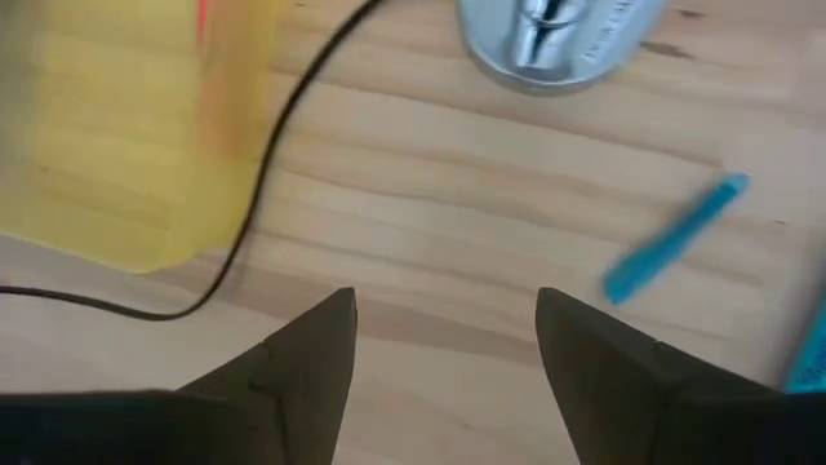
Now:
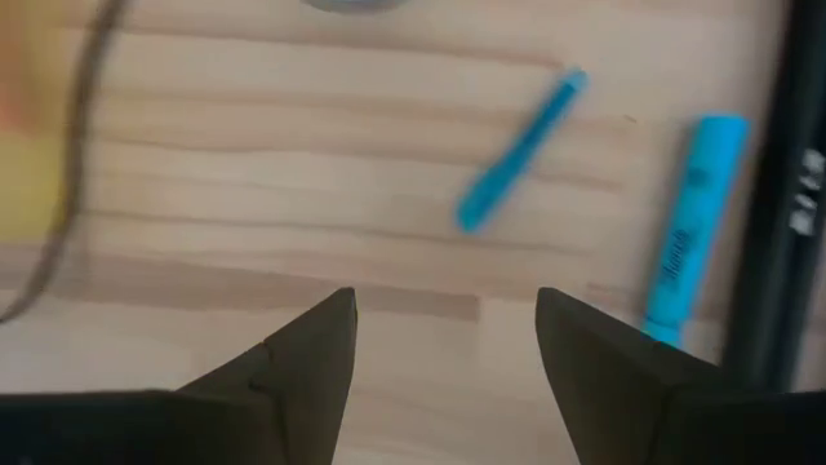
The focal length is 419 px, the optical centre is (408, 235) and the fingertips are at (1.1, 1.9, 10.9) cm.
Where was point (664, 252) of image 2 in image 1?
[807, 354]
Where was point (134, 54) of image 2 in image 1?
[328, 103]
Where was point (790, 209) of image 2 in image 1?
out of view
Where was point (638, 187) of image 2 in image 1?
[782, 286]
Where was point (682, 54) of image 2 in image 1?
out of view
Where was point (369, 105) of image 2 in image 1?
[533, 176]
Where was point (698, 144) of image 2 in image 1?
out of view
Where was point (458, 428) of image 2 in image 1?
out of view
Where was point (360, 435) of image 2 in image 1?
out of view
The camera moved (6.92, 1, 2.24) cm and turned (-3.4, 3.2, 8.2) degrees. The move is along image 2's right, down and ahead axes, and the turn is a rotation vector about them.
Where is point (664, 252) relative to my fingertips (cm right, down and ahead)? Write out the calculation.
Match in image 1: (807, 354)
Lens distortion: small
With the camera's turn undone = (807, 354) rotated by (3.4, -3.2, -8.2) degrees = (771, 270)
Parallax in x = 771 − 664 = 107 px
Pixels from centre = 771 − 408 = 363 px
Depth = (focal length × move right − pixels from centre × move ahead) ÷ parallax = (419 × 6.92 − 363 × 2.24) ÷ 107 = (2899.48 − 813.12) ÷ 107 = 2086.36 ÷ 107 = 19.5 cm
Right of the camera ≈ 12.1 cm
Down from the camera ≈ 0.8 cm
Offset = (right, down, depth) − fingertips = (12.1, 0.8, 19.5) − (1.1, 1.9, 10.9) = (11.0, -1.1, 8.6) cm
Would closing now pinch that exact spot? no
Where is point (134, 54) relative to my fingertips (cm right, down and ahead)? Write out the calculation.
Match in image 1: (328, 103)
Lens distortion: small
With the camera's turn undone = (328, 103) rotated by (3.4, -3.2, -8.2) degrees = (281, 88)
Parallax in x = 281 − 134 = 147 px
Pixels from centre = 281 − 408 = -127 px
Depth = (focal length × move right − pixels from centre × move ahead) ÷ parallax = (419 × 6.92 − (-127) × 2.24) ÷ 147 = (2899.48 − (-284.48)) ÷ 147 = 3183.96 ÷ 147 = 21.7 cm
Right of the camera ≈ -14.4 cm
Down from the camera ≈ -9.4 cm
Offset = (right, down, depth) − fingertips = (-14.4, -9.4, 21.7) − (1.1, 1.9, 10.9) = (-15.5, -11.3, 10.8) cm
Would closing now pinch that exact spot? no
